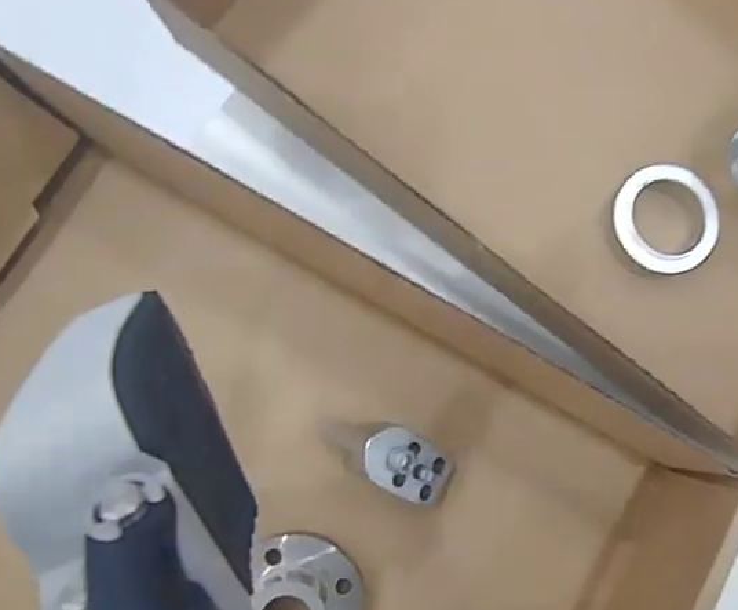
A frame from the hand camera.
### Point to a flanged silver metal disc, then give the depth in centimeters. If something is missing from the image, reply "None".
[311, 605], 25.6 centimetres

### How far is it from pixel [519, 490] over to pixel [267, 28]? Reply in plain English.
Best guess: 22.1 centimetres.

